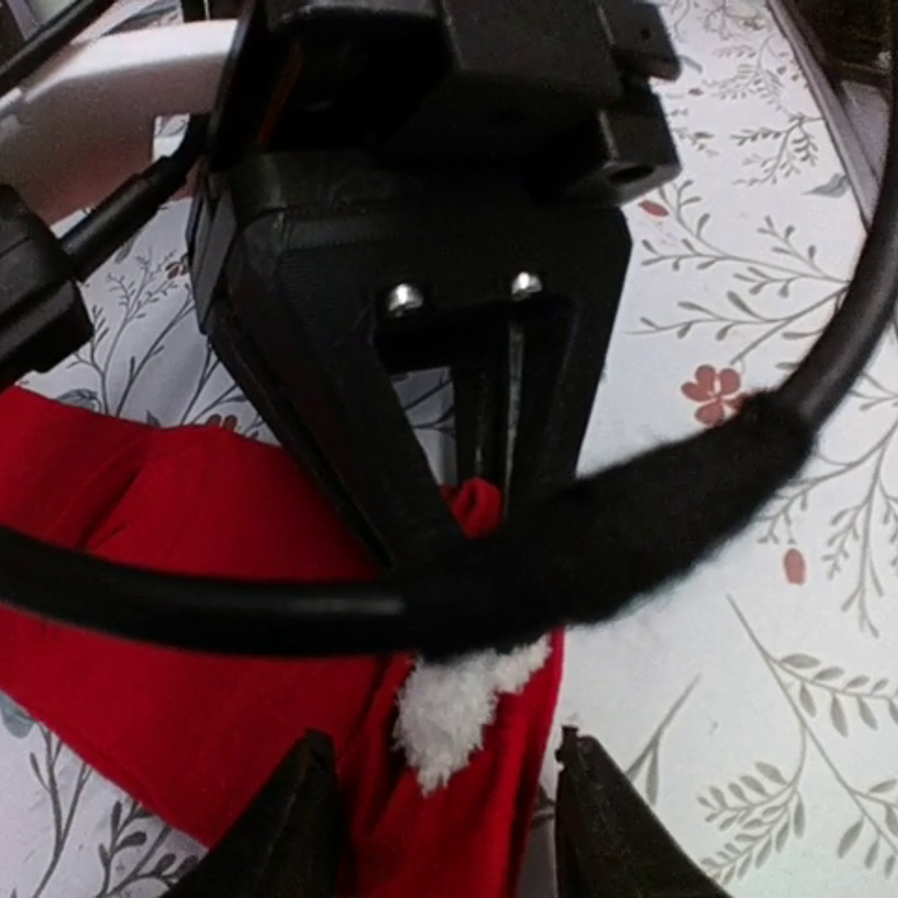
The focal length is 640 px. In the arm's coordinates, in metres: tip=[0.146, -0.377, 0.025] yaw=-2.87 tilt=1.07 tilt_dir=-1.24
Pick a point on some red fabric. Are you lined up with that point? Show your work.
Red fabric: pixel (189, 730)
Going straight down, the gripper lands at: (445, 763)
Offset right in the image ≈ -0.054 m
Offset up in the image ≈ 0.006 m
Image right, in the arm's axes = (cos(yaw), sin(yaw)) = (cos(-2.87), sin(-2.87)) = (-0.963, -0.268)
Image up, in the arm's axes = (-sin(yaw), cos(yaw)) = (0.268, -0.963)
Move = offset right * image right + offset up * image up = -0.054 * (-0.963, -0.268) + 0.006 * (0.268, -0.963) = (0.054, 0.009) m
New position = tip + move = (0.146, -0.377) + (0.054, 0.009) = (0.200, -0.368) m
Distance to move = sqrt(0.054^2 + 0.009^2) = 0.055 m
Lined up (within 0.02 m)? 0.055 >= 0.02, so no
